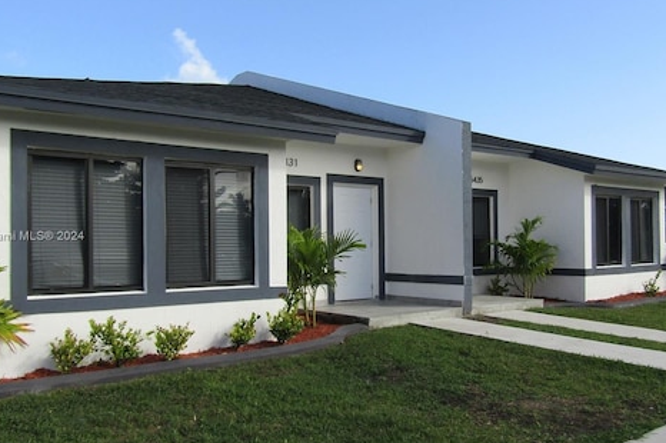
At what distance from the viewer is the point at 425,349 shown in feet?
24.8

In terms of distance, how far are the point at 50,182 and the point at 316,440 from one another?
4.43 metres

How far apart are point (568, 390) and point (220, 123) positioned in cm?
513

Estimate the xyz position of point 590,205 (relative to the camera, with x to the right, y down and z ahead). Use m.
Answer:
(5.64, -0.36, 12.90)

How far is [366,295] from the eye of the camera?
1178 cm

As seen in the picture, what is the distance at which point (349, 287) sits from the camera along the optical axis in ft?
37.7

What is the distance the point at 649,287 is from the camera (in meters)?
14.2

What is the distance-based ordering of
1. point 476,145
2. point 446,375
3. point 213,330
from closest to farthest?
1. point 446,375
2. point 213,330
3. point 476,145

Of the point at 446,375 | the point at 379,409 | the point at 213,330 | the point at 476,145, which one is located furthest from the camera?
the point at 476,145

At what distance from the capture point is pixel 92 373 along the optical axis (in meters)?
6.26

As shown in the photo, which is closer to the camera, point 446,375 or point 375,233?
point 446,375

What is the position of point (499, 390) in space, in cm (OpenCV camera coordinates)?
(169, 172, 599)

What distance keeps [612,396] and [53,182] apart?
253 inches

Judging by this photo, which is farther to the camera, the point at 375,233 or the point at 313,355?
the point at 375,233

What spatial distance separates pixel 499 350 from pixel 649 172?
28.5ft

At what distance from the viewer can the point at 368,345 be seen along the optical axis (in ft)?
25.1

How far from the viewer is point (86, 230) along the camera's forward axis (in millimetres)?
7079

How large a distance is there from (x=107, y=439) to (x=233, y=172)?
434 centimetres

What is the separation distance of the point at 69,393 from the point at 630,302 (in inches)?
438

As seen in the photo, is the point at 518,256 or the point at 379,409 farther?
the point at 518,256

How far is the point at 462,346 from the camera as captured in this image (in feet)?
25.3

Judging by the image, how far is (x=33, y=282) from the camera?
22.2ft

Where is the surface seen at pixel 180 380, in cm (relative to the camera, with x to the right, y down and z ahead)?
(-155, 163, 615)
